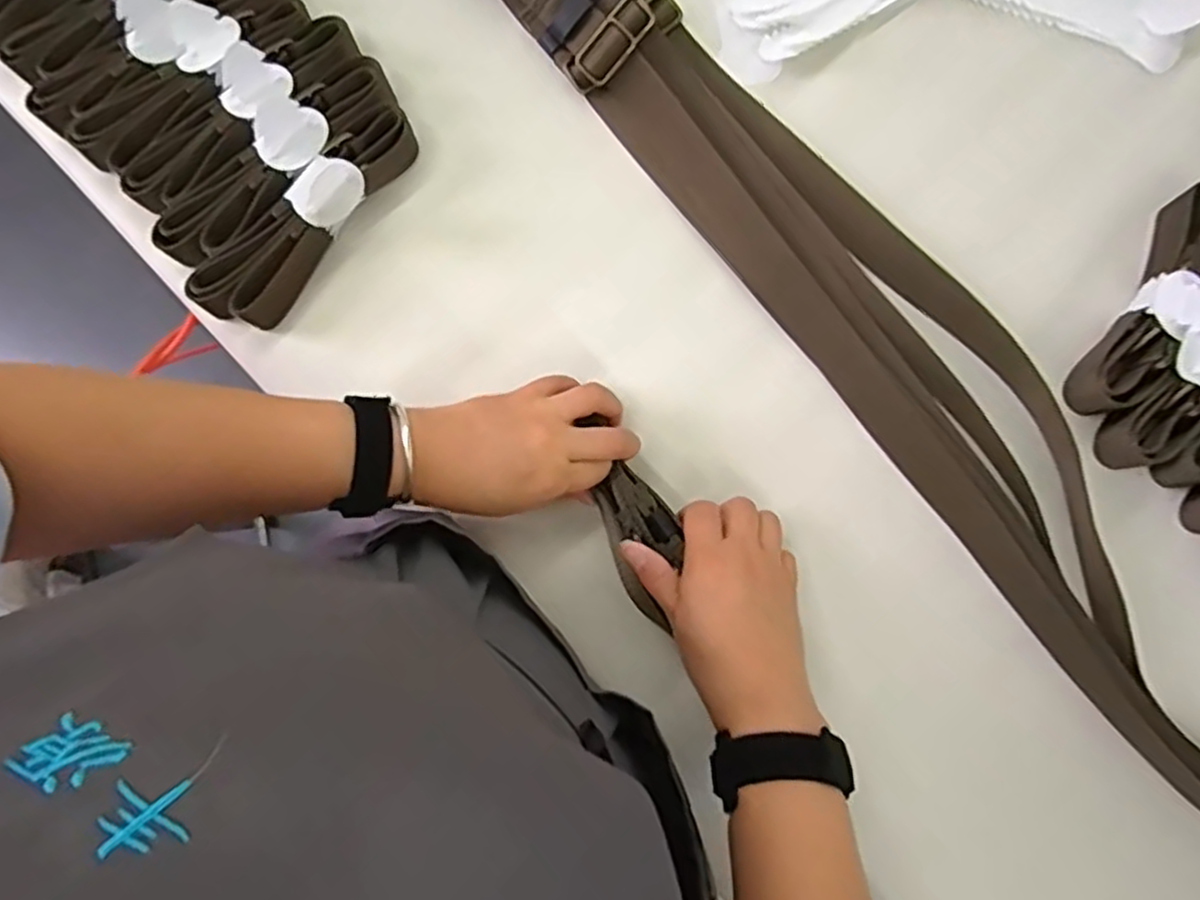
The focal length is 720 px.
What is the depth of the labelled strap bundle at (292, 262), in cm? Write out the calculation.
Edge pixels: (207, 312), (417, 141)
True span ≈ 19.2 cm
Span in the image = √((417 - 207)² + (312 - 141)²) = 271 px
Depth = focal length × true span / span in the image = 720 × 19.2 / 271 = 51.0 cm
